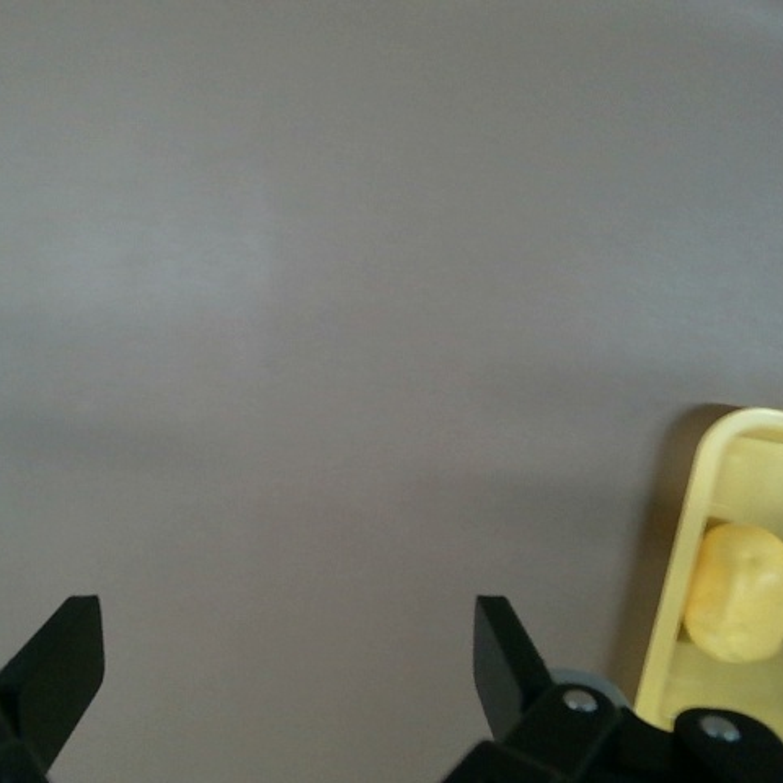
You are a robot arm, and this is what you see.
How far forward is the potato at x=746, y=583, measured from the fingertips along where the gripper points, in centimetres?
That'd be 24.1 centimetres.
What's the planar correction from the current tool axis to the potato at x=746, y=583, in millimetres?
Shift 283 millimetres right and 80 millimetres down.
